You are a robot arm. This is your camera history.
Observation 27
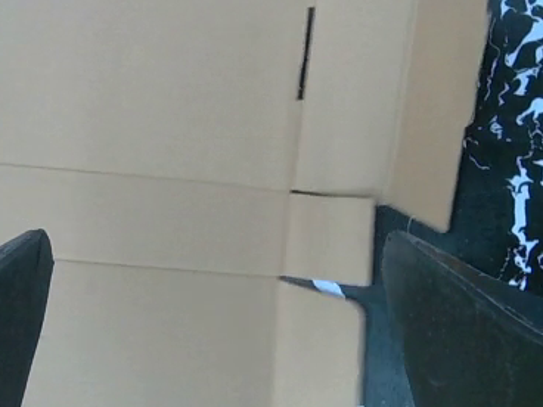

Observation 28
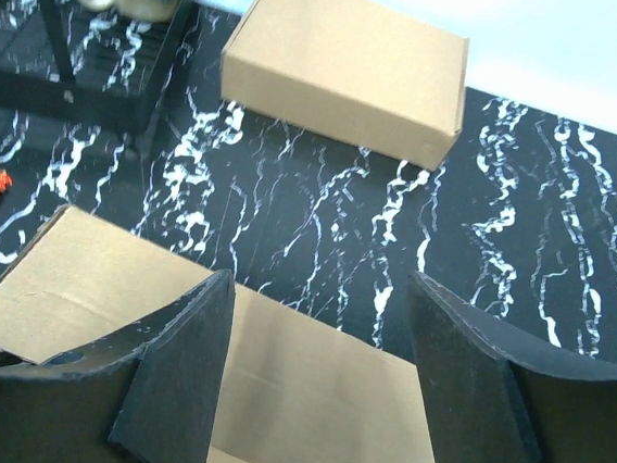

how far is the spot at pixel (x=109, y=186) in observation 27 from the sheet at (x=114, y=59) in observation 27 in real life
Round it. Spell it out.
Eight centimetres
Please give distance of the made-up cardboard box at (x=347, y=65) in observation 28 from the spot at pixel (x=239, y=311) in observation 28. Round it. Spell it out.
Thirty-six centimetres
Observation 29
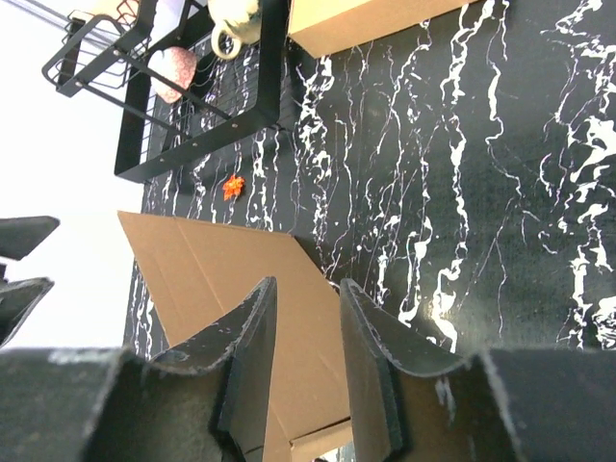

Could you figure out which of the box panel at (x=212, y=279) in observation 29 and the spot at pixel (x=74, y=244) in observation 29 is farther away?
The spot at pixel (x=74, y=244) in observation 29
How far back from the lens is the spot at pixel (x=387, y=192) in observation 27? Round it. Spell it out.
Thirty-seven centimetres
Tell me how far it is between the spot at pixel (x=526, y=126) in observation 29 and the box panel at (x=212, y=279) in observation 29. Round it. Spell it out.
Thirty-four centimetres
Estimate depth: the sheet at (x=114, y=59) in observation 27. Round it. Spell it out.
Thirty-six centimetres
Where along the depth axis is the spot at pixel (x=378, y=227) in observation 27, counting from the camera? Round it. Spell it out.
Thirty-seven centimetres
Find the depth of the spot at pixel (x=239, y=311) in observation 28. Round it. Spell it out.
Eighteen centimetres
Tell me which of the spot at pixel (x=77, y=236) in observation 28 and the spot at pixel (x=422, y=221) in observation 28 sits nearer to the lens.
The spot at pixel (x=77, y=236) in observation 28
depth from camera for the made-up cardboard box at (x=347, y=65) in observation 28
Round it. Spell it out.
Forty-six centimetres
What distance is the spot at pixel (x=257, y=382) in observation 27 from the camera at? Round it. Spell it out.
Thirty-nine centimetres
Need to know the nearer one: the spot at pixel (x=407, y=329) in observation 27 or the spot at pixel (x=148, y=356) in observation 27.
The spot at pixel (x=407, y=329) in observation 27
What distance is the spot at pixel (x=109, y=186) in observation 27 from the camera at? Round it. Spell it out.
Thirty-seven centimetres
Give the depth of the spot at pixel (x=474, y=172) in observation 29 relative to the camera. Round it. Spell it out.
Thirty-nine centimetres
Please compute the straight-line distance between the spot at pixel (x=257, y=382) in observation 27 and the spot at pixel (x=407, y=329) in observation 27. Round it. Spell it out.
Twenty-seven centimetres
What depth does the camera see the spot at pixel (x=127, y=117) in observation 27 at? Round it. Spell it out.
Thirty-seven centimetres
